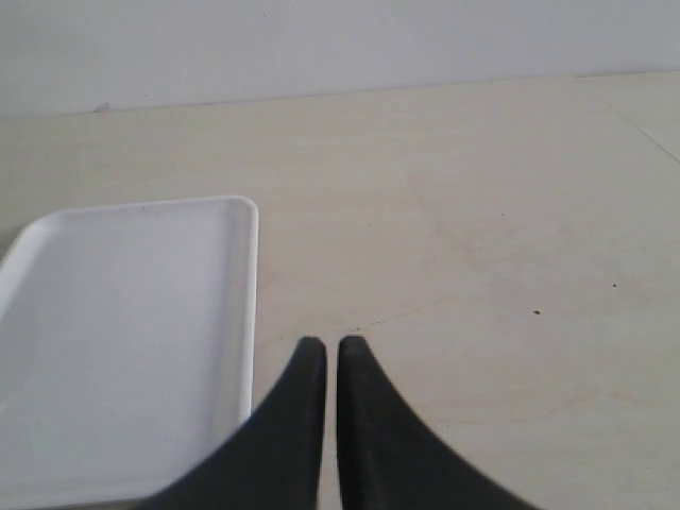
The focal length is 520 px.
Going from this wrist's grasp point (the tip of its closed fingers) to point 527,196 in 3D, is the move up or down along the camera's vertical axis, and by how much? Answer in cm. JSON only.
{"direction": "up", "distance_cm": 6.3}

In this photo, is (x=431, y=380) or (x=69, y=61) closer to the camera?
(x=431, y=380)

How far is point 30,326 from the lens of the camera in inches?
14.02

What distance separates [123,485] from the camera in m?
0.26

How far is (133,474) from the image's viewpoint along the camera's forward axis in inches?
10.55

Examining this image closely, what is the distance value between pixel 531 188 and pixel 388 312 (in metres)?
0.20

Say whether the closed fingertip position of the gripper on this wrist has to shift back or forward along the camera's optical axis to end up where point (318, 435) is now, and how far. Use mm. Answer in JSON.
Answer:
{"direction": "back", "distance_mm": 40}

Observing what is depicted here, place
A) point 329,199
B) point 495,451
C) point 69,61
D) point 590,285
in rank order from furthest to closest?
point 69,61, point 329,199, point 590,285, point 495,451

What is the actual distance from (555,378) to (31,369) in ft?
1.03

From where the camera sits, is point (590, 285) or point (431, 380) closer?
point (431, 380)

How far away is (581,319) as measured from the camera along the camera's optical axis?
33.3cm

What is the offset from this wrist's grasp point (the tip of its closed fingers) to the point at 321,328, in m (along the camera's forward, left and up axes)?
(0.217, 0.010, -0.030)

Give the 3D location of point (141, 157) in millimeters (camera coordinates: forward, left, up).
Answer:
(544, 203, 77)

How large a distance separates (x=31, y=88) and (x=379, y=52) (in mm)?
417

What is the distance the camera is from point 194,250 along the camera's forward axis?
0.41 meters

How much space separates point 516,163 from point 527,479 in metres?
0.31

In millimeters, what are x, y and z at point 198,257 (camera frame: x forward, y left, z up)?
(407, 109, -20)

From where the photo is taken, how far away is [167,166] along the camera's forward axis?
526mm

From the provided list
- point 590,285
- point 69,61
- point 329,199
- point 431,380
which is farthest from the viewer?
point 69,61

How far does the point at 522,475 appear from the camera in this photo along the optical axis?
0.26m

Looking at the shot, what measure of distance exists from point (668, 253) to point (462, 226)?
0.14 meters

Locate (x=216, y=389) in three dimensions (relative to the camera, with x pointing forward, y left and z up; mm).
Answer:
(306, 71, -91)

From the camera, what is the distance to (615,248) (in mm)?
387

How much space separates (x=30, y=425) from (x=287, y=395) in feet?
0.90

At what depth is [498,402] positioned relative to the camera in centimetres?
28.8

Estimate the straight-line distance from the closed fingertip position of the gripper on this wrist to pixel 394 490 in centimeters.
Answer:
5.8

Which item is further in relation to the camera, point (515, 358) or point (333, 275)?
point (333, 275)
